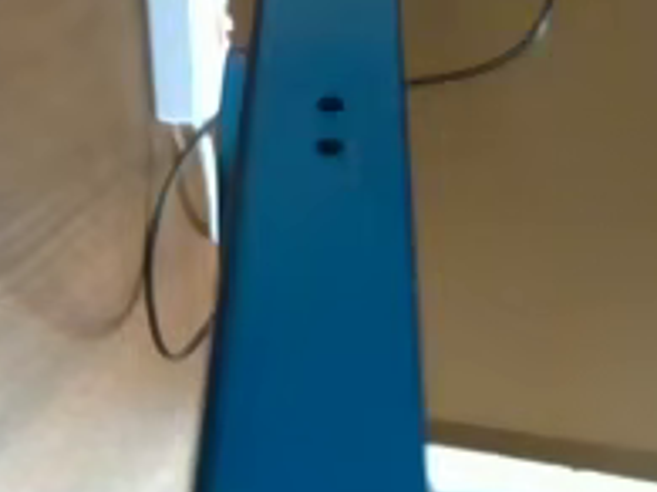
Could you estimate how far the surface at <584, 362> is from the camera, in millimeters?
The camera is 996 millimeters from the surface at <584, 362>.
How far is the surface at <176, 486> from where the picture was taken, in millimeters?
Roughly 648 millimeters from the viewpoint.
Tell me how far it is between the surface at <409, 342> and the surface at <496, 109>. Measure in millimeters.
Best guess: 868 millimeters.
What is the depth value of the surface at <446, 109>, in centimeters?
It's about 95.2 centimeters away.
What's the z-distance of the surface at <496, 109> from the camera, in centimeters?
93.7 centimeters.
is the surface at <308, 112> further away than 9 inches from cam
Nope.
